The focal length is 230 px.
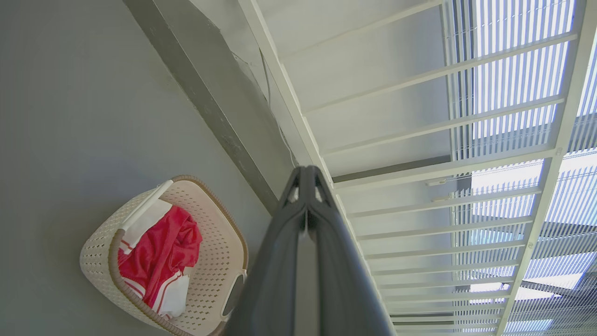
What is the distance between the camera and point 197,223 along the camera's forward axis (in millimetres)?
528

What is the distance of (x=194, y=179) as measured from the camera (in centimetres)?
44.4

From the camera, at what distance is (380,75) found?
924mm

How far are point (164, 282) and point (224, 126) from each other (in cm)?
45.0

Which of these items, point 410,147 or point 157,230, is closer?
point 157,230

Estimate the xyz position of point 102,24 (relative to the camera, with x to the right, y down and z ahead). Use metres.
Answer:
(-0.426, -0.300, 0.475)

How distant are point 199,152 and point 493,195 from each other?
118.4cm

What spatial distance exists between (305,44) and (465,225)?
1.10m

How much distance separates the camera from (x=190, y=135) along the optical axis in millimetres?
647

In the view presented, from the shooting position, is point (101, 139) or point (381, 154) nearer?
point (101, 139)

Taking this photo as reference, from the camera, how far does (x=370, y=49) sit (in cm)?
86.9

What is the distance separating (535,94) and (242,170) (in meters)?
1.02

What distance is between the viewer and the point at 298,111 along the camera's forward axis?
31.14 inches

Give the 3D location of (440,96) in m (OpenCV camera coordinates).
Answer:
(0.587, -0.263, 0.923)

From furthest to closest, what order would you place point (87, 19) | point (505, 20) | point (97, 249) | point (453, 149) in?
point (453, 149) → point (505, 20) → point (87, 19) → point (97, 249)

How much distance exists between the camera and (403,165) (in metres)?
1.11

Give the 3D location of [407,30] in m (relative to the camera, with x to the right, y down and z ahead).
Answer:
(0.399, -0.474, 0.810)

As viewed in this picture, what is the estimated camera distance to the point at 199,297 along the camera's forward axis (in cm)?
49.3

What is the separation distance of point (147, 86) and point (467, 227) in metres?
1.38

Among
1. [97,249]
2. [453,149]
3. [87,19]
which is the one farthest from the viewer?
[453,149]

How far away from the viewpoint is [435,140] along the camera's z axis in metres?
1.00

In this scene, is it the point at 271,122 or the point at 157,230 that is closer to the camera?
the point at 157,230

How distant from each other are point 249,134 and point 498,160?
36.12 inches
